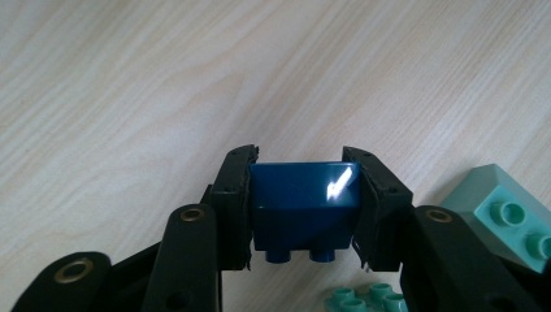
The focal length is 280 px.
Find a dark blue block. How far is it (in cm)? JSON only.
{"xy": [304, 193], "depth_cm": 8.6}
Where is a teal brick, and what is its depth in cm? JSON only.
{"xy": [506, 216], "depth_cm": 10.2}
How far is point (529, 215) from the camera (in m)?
0.100
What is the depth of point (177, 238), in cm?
6.3
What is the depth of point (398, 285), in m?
0.125
